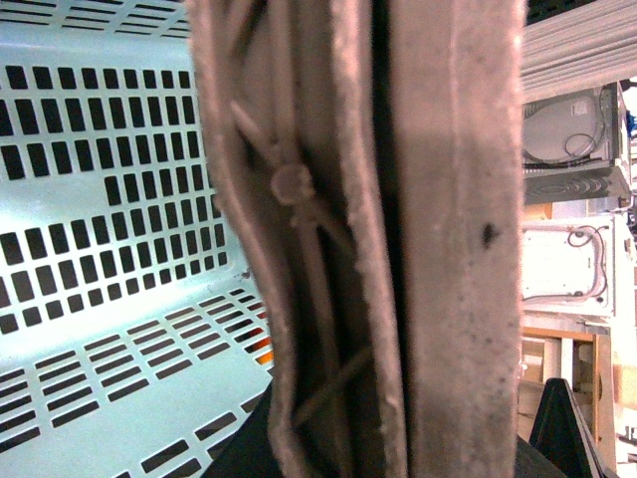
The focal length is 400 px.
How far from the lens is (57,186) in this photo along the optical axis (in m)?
0.259

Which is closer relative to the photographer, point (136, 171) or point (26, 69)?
point (26, 69)

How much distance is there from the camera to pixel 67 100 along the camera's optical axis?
248 millimetres

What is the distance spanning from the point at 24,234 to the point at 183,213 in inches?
4.22

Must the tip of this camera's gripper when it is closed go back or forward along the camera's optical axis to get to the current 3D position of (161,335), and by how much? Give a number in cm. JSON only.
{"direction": "forward", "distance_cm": 20.1}

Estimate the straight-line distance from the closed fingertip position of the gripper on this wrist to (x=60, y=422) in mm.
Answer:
215

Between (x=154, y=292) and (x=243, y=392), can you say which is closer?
(x=243, y=392)

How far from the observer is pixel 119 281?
0.300 meters

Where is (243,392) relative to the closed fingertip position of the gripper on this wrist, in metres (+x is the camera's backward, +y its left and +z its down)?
(-0.152, 0.057, 0.074)

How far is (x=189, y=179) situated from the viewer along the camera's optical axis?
31.9cm

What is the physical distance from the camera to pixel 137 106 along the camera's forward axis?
0.277 m

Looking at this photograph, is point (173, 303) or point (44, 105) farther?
point (173, 303)

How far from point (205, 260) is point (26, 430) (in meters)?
0.168

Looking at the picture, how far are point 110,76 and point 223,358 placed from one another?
0.205 m

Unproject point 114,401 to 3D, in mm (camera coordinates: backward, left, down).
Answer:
(-242, 125, 97)

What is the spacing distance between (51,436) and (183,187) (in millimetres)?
186

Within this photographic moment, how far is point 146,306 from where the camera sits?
1.046 ft

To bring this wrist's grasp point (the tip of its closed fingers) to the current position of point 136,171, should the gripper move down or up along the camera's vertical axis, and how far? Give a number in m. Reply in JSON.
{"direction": "up", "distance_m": 0.074}

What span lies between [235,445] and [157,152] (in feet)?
0.885

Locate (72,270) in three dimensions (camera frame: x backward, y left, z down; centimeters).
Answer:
(-27.7, 17.3, 1.9)

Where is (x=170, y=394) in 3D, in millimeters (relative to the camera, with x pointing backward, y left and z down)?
(-249, 93, 95)

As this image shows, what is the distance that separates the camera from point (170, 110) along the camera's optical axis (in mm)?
294

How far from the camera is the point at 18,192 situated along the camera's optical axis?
0.808 ft

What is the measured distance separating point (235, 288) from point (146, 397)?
0.424 feet

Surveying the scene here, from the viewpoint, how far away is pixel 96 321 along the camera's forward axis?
0.295 metres
